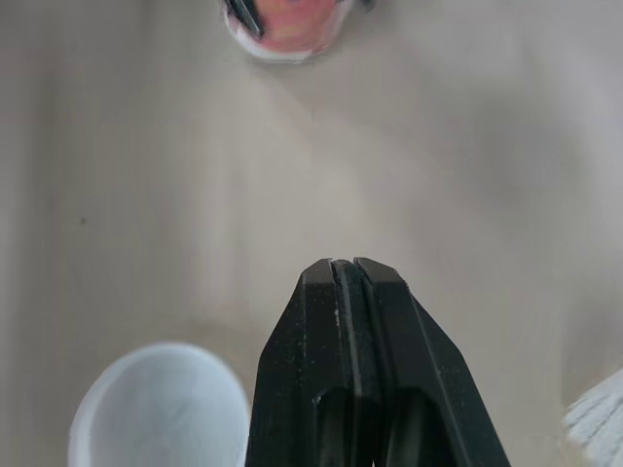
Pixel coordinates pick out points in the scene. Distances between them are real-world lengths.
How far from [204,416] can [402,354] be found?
0.122 metres

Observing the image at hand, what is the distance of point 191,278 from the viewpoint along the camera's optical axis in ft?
0.561

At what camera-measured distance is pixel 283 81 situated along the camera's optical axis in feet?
0.693

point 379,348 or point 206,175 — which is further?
point 206,175

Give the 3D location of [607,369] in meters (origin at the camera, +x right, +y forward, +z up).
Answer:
(0.141, 0.179, -0.064)

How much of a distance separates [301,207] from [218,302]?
0.196 ft

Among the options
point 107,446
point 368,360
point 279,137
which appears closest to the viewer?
point 368,360

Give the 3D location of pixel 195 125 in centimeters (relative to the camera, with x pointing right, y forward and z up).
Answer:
(-6.1, 19.6, 5.6)

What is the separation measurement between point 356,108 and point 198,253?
0.116 metres

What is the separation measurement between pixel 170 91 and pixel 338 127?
91mm

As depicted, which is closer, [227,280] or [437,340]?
[437,340]

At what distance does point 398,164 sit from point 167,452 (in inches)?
6.66

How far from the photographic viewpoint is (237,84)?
20.7 cm

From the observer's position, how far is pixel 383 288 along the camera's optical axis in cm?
7.3

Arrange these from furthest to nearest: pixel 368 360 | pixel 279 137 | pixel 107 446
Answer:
pixel 279 137
pixel 107 446
pixel 368 360

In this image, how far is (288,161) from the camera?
196 mm

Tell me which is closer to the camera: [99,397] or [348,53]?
[99,397]

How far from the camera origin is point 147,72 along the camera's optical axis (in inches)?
8.00

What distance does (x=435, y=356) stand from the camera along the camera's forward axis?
0.203 ft

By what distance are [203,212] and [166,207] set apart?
1.8 centimetres

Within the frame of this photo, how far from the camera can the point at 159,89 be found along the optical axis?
0.201 m

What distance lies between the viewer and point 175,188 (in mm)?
184

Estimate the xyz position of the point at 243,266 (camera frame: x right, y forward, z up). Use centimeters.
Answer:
(-3.2, 17.6, -1.4)
